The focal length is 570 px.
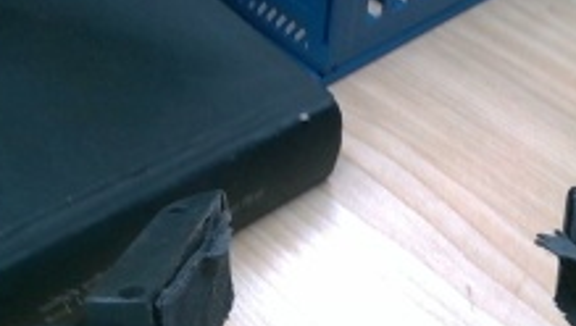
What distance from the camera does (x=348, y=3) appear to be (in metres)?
0.23

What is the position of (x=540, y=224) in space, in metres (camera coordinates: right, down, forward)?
(0.097, 0.024, 0.210)

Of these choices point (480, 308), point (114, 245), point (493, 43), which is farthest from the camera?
point (493, 43)

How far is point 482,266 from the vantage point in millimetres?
196

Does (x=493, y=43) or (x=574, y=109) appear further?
(x=493, y=43)

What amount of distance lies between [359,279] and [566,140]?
12.2 centimetres

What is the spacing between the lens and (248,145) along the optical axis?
182 mm

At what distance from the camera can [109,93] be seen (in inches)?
7.54

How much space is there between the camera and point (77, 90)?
7.53 inches

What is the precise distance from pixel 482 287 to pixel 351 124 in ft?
0.29

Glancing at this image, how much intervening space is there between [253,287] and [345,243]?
0.120 ft

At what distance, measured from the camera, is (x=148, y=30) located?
0.21m

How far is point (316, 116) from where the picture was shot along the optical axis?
7.58 inches

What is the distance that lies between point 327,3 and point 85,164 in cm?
11.5

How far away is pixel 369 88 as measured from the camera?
0.853 feet

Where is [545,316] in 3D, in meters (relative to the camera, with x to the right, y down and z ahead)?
(0.087, 0.052, 0.183)

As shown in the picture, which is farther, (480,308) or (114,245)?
(480,308)

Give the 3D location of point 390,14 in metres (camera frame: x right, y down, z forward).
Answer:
(0.048, -0.068, 0.262)

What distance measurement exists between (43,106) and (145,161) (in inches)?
1.58

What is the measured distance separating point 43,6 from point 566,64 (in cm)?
23.9

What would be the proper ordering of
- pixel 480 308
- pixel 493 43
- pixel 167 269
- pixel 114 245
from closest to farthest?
pixel 167 269
pixel 114 245
pixel 480 308
pixel 493 43

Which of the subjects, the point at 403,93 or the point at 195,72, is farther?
the point at 403,93

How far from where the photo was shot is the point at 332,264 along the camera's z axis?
0.641 ft
